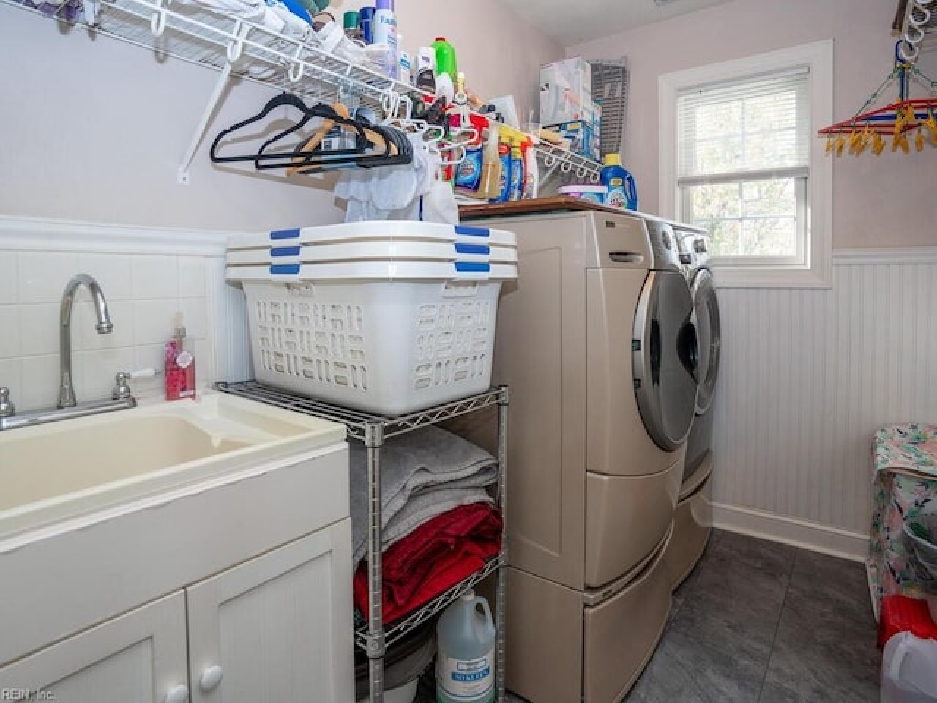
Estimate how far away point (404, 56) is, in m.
1.801
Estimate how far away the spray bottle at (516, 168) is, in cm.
205.5
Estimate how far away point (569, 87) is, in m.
2.643
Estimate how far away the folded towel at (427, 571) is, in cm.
135.1
